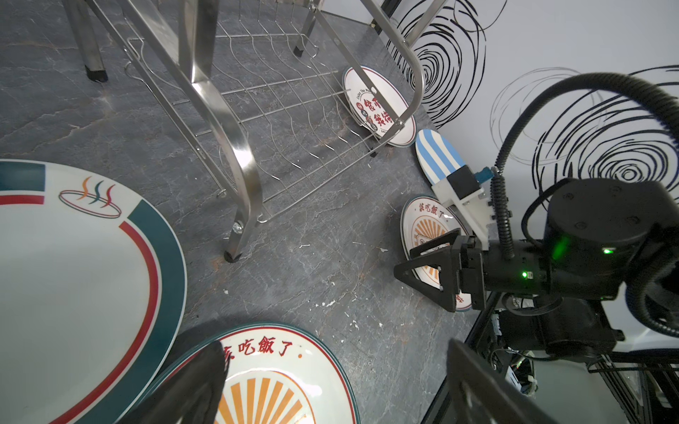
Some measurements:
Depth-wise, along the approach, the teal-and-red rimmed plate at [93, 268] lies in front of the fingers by 9cm.
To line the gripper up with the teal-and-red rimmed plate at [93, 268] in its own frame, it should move 19cm to the left and 3cm down.
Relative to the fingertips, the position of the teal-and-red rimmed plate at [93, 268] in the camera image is higher.
